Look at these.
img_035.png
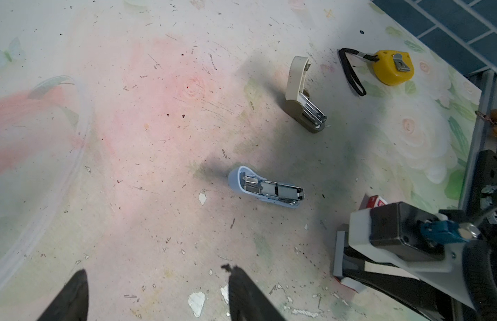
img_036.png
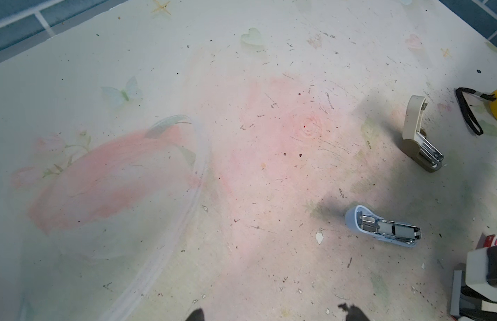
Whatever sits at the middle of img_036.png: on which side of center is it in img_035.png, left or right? Left
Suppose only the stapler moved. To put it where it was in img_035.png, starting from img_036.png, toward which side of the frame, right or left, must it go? Left
